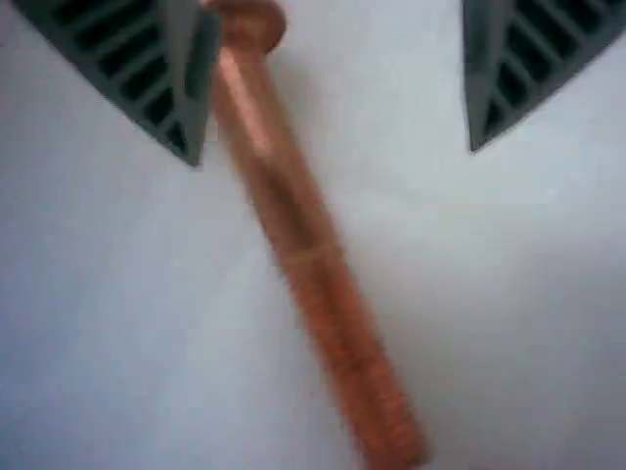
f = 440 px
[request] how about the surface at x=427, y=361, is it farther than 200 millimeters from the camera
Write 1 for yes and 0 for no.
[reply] 0
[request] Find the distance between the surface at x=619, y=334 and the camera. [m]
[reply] ~0.151 meters.
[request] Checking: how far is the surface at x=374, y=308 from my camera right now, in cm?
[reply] ~14.9 centimeters.
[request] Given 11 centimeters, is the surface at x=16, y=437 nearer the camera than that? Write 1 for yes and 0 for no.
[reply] 0
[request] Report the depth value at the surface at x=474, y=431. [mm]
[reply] ~163 millimeters.
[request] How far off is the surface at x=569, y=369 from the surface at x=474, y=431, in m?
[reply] ~0.040 meters.
